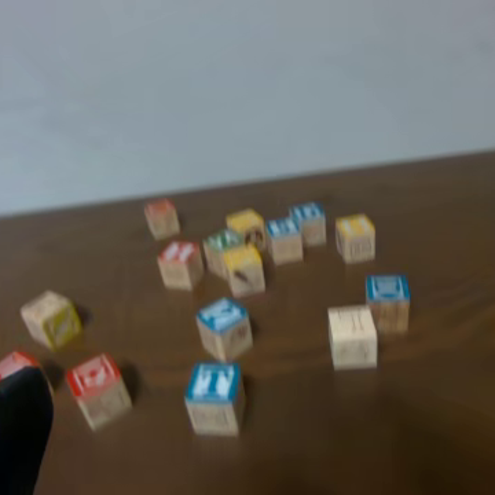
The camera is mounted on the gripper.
From the hand's current position, the cube near (216, 396) is to the left.
The forward offset of the cube near (216, 396) from the gripper's fingertips along the gripper's pointing direction is 5.3 inches.
